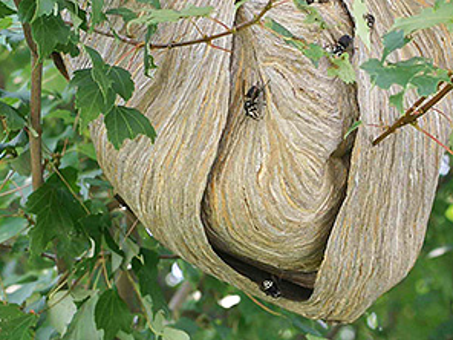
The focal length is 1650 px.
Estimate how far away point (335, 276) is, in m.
0.816
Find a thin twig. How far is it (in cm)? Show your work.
Pixel: (35, 123)
Endpoints: (34, 52), (35, 189)
Size in pixels = sqrt((35 - 34)^2 + (189 - 52)^2) = 137 px
Physical size: about 7.5 cm
Depth = focal length * physical size / size in pixels = 1650 * 7.5 / 137 = 90.3 cm
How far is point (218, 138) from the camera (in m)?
0.816
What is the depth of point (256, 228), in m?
0.804
